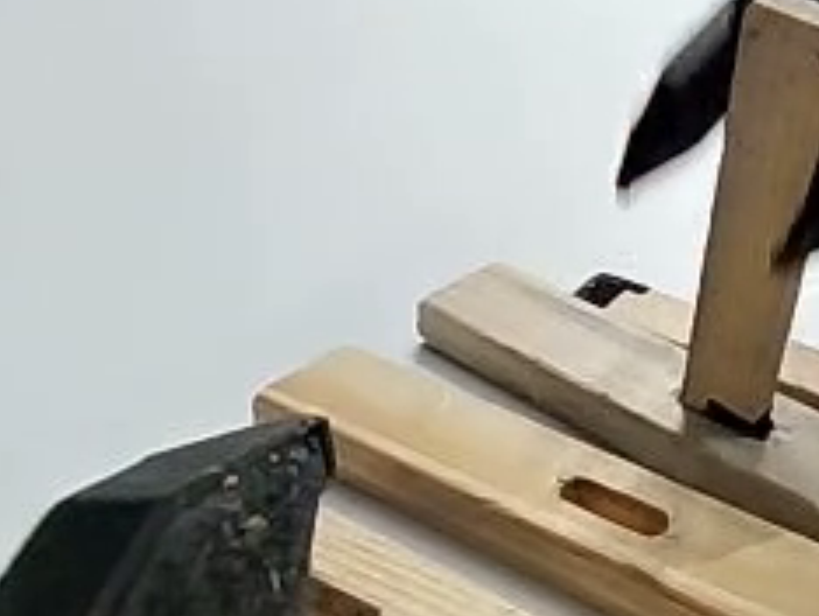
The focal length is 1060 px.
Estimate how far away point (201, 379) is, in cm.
33.0
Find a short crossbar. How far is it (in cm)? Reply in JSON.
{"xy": [768, 204], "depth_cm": 25.7}
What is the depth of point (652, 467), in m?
0.296
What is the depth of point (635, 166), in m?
0.312
